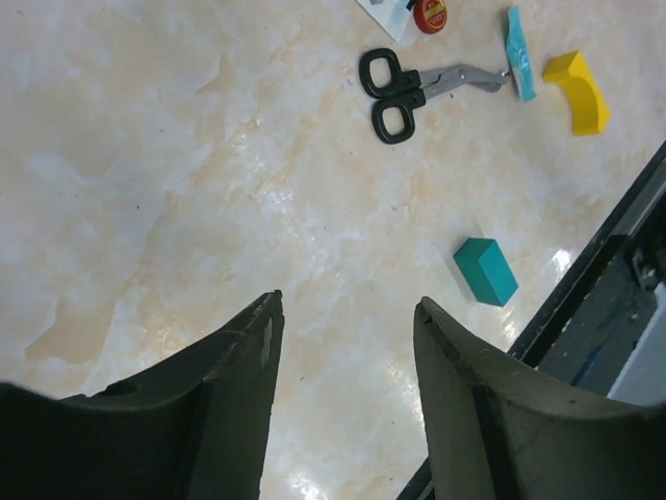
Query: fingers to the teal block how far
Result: About 0.208 meters
